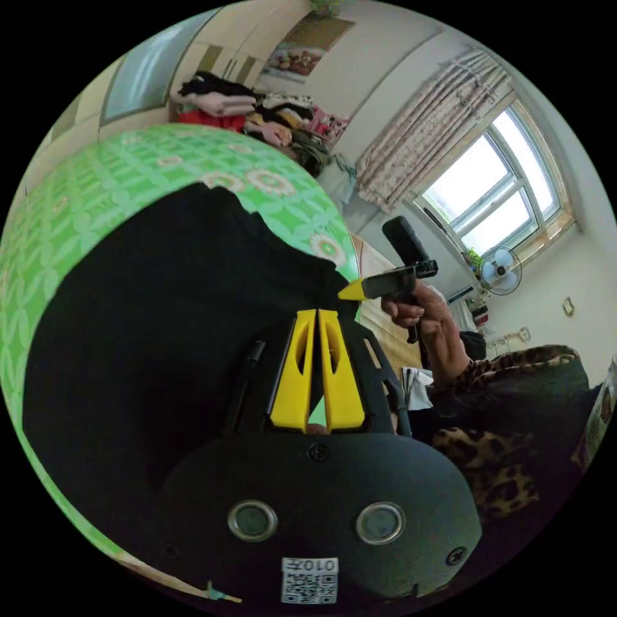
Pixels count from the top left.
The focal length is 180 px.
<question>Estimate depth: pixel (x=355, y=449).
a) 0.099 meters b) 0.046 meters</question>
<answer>b) 0.046 meters</answer>
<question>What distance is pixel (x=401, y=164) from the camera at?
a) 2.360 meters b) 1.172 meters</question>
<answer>b) 1.172 meters</answer>
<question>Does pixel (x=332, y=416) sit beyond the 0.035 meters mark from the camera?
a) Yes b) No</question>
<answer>a) Yes</answer>
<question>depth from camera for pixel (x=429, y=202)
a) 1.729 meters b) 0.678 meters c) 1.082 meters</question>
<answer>a) 1.729 meters</answer>
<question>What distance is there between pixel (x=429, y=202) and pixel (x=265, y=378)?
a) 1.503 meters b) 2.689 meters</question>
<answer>b) 2.689 meters</answer>
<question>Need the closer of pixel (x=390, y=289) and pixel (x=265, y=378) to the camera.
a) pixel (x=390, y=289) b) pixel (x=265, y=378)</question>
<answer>b) pixel (x=265, y=378)</answer>
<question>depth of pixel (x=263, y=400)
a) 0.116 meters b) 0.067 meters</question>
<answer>b) 0.067 meters</answer>
